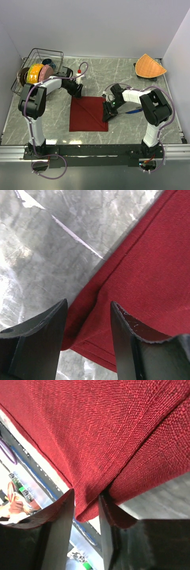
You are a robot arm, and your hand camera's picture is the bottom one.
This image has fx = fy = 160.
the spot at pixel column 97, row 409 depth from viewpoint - 3.5 inches.
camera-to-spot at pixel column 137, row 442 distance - 3.1 inches.
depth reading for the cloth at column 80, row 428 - 4.3 inches.
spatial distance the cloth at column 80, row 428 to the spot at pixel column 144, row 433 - 2.0 inches.
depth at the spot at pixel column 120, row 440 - 3.4 inches.
